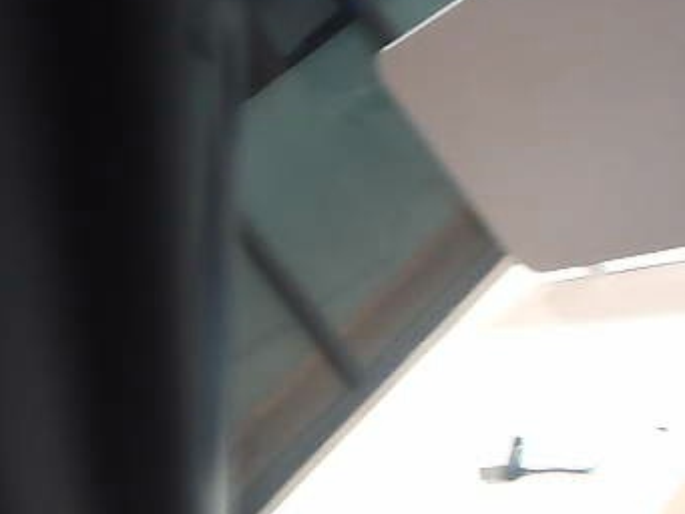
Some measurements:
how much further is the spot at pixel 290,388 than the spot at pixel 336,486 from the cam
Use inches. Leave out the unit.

93.5

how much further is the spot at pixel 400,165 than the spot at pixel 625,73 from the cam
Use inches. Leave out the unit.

105.7

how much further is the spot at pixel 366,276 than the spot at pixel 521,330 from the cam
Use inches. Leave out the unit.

94.3

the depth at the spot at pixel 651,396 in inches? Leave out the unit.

30.6

